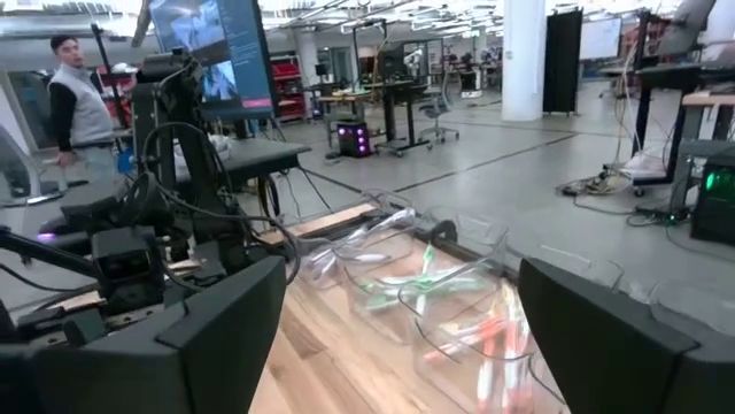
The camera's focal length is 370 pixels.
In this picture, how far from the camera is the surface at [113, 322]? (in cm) 38 centimetres
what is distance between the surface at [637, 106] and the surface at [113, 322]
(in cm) 414 centimetres
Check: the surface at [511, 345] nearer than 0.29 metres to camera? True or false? False
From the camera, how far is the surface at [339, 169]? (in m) 4.88 metres
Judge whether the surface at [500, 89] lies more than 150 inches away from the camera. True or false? True
